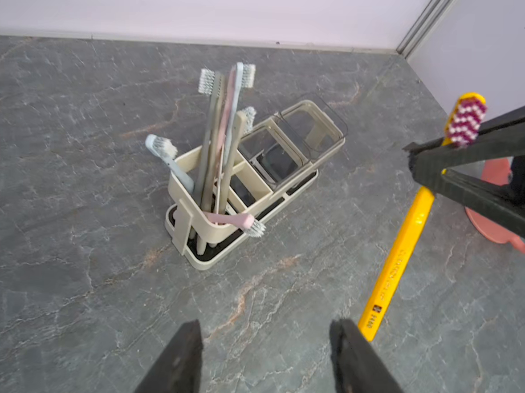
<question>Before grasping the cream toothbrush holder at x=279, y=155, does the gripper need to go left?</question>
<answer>no</answer>
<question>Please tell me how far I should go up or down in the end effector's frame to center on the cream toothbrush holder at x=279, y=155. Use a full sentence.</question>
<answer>The TCP, moving up or down in the gripper's own frame to center on the cream toothbrush holder at x=279, y=155, needs to go 5.7 centimeters down.</answer>
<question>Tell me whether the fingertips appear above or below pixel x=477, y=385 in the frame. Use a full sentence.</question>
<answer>In the frame, the fingertips are above pixel x=477, y=385.</answer>
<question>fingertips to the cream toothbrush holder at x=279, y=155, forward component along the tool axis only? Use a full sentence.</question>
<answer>The axial distance from the jaws to the cream toothbrush holder at x=279, y=155 is 25.8 centimeters.</answer>
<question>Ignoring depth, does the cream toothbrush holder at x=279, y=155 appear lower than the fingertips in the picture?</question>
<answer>No.</answer>
